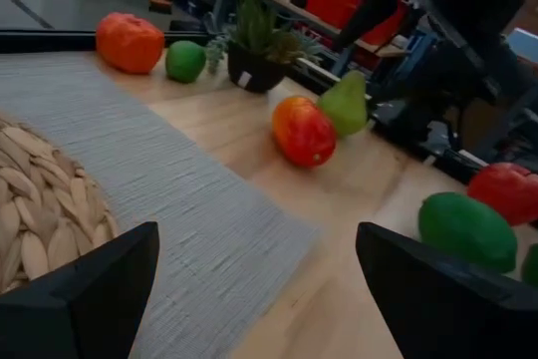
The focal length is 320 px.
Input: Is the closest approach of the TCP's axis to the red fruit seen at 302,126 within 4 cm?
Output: no
